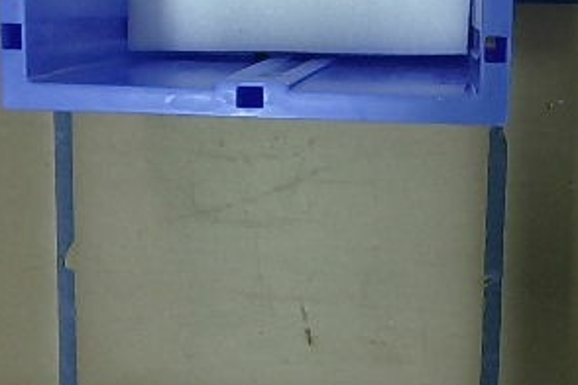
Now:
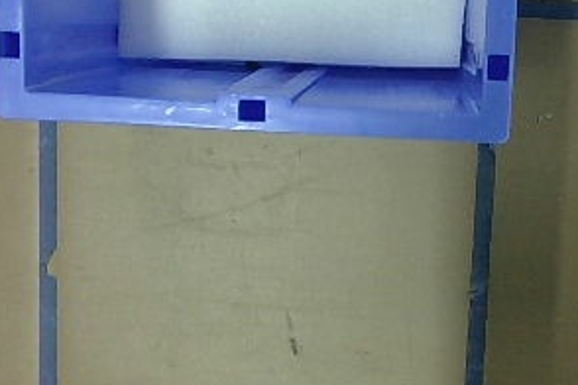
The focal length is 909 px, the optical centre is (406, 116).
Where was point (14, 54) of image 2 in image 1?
[16, 45]
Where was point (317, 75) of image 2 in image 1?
[323, 64]
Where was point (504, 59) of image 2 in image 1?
[501, 41]
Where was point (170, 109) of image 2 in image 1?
[169, 96]
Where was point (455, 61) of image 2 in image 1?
[462, 48]
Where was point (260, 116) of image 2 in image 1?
[258, 103]
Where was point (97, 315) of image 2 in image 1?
[114, 307]
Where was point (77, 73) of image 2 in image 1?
[83, 65]
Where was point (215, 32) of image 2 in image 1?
[222, 23]
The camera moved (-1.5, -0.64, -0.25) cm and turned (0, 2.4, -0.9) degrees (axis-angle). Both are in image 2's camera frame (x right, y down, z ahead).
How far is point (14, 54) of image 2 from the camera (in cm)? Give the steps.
In image 1: (16, 45)
Lens distortion: small
Without the rotation = (16, 45) rotated by (0, -2.4, 0.9) degrees = (-29, 37)
Disparity in x = -29 - 14 = -43 px
Pixels from centre = -29 - 406 = -435 px
Depth = (focal length * move right - pixels from centre * move ahead) / disparity = (909 * (-1.5) - (-435) * (-0.25)) / (-43) = (-1363.5 - 108.75) / (-43) = -1472.25 / (-43) = 34.2 cm
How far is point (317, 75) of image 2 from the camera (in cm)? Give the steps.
In image 1: (323, 64)
Lens distortion: small
Without the rotation = (323, 64) rotated by (0, -2.4, 0.9) degrees = (285, 62)
Disparity in x = 285 - 317 = -32 px
Pixels from centre = 285 - 406 = -121 px
Depth = (focal length * move right - pixels from centre * move ahead) / disparity = (909 * (-1.5) - (-121) * (-0.25)) / (-32) = (-1363.5 - 30.25) / (-32) = -1393.75 / (-32) = 43.6 cm
